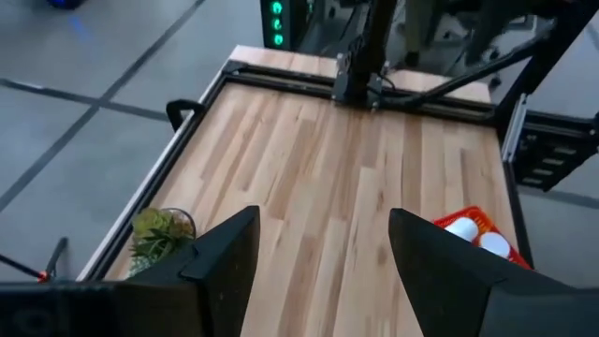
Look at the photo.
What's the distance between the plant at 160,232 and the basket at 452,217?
49.8 centimetres
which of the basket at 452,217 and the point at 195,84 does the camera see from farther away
the point at 195,84
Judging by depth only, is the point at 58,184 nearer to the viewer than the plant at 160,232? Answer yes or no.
no
